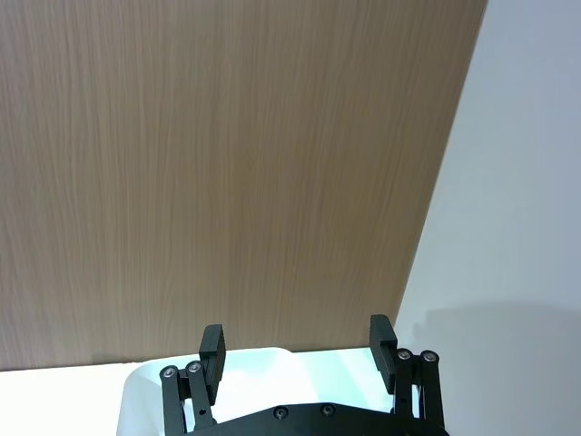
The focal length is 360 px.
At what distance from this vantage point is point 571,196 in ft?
1.122

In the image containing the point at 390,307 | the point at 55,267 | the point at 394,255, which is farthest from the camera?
the point at 390,307

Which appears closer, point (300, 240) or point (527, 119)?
point (527, 119)

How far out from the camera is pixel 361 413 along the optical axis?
111mm

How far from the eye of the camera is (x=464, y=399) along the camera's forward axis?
1.542 ft

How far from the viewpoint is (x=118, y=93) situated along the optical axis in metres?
0.394

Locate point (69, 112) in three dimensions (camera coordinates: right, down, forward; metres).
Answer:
(-0.242, -0.117, 0.391)

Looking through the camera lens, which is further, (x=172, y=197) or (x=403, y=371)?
(x=172, y=197)

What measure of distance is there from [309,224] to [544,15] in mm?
355

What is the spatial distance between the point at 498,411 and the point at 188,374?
1.420 feet

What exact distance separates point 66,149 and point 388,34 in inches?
15.82

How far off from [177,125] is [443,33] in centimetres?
34.7

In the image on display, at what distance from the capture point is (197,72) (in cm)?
40.2

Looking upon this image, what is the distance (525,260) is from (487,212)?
76 mm

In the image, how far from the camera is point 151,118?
1.351 feet

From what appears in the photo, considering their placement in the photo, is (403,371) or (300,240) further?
(300,240)

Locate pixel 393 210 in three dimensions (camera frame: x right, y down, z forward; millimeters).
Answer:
(156, -12, 533)

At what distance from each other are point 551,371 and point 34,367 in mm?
651

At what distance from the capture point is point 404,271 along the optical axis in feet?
1.920

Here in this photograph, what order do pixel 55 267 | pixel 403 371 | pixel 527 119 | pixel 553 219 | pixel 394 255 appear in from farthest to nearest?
pixel 394 255, pixel 55 267, pixel 527 119, pixel 553 219, pixel 403 371

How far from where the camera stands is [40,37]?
0.359 m

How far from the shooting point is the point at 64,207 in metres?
0.430

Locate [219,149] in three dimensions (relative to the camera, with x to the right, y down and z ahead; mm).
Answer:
(-86, -85, 443)
